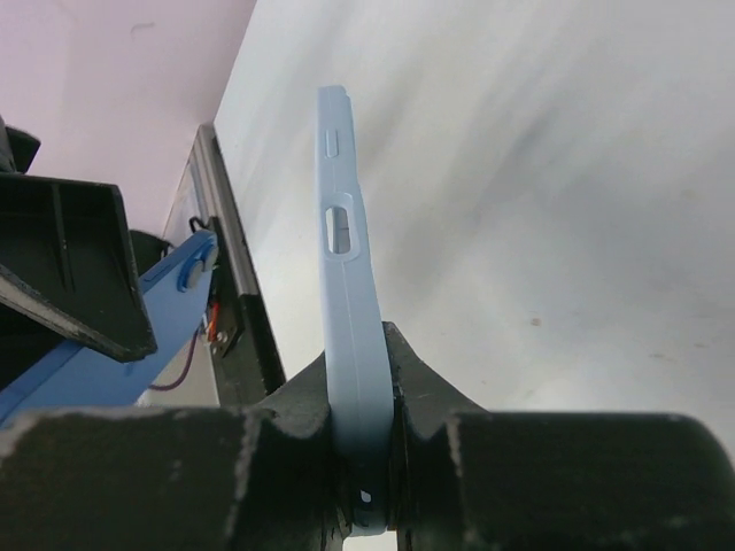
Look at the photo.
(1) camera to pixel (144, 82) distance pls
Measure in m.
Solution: Roughly 0.666 m.
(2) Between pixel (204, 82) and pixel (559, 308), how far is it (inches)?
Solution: Roughly 26.7 in.
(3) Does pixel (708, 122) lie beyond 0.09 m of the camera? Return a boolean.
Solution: True
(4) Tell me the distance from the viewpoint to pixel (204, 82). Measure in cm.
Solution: Roughly 69.7 cm.
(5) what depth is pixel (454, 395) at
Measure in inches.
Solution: Roughly 3.4 in.
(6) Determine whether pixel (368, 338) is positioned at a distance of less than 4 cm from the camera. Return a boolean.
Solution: False
